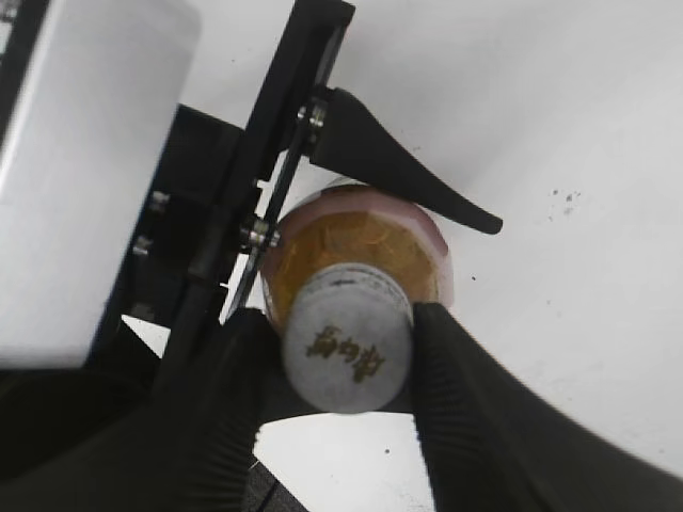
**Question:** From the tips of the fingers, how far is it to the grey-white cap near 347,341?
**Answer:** 14 mm.

